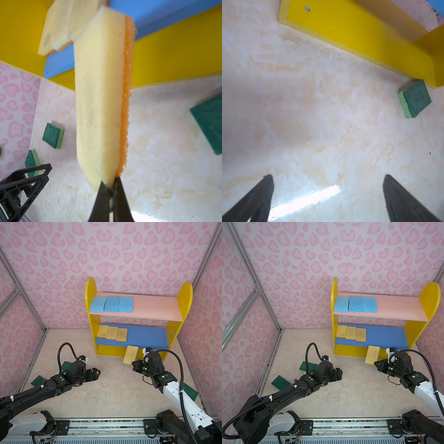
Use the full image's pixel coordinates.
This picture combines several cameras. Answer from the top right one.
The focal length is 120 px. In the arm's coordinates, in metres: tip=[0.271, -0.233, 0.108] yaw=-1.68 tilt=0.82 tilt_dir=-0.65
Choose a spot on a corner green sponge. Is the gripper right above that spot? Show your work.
Corner green sponge: at (414, 98)
Going straight down, the gripper lands at: (292, 162)
Offset right in the image ≈ 0.306 m
Offset up in the image ≈ 0.127 m
Image right, in the arm's axes = (cos(yaw), sin(yaw)) = (cos(-1.68), sin(-1.68)) = (-0.109, -0.994)
Image up, in the arm's axes = (-sin(yaw), cos(yaw)) = (0.994, -0.109)
Move = offset right × image right + offset up × image up = 0.306 × (-0.109, -0.994) + 0.127 × (0.994, -0.109) = (0.093, -0.318) m
New position = tip + move = (0.271, -0.233) + (0.093, -0.318) = (0.364, -0.551) m
Length of the move = √(0.093² + (-0.318)²) = 0.331 m
Lined up (within 0.02 m)? 0.331 ≥ 0.02, so no
